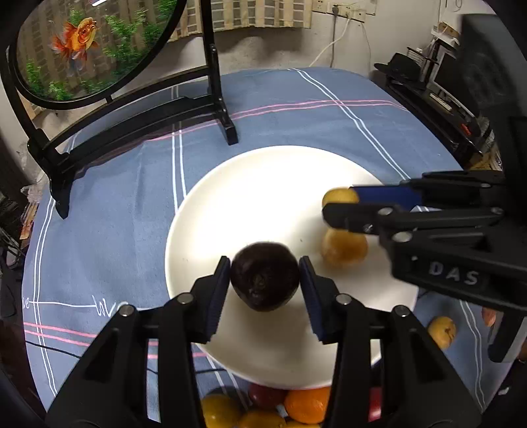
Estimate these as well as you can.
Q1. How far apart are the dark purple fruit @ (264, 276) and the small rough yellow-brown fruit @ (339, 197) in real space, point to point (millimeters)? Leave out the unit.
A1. 74

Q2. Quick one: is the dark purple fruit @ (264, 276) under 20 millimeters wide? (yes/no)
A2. No

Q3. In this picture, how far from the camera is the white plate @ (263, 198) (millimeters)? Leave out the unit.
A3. 228

